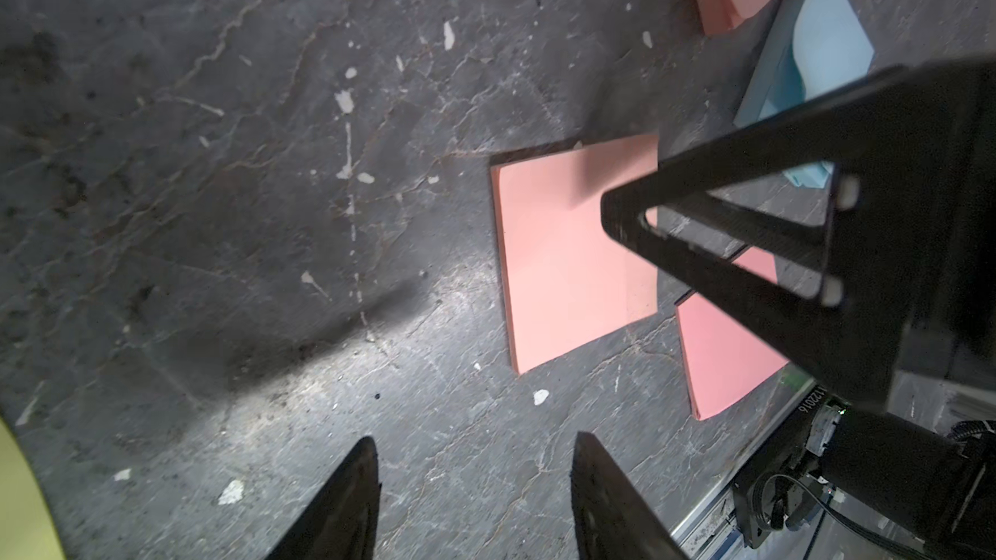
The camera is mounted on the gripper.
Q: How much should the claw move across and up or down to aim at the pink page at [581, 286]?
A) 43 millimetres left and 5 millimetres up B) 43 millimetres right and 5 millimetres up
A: B)
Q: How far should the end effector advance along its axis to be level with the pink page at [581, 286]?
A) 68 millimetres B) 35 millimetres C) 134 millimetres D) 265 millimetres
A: A)
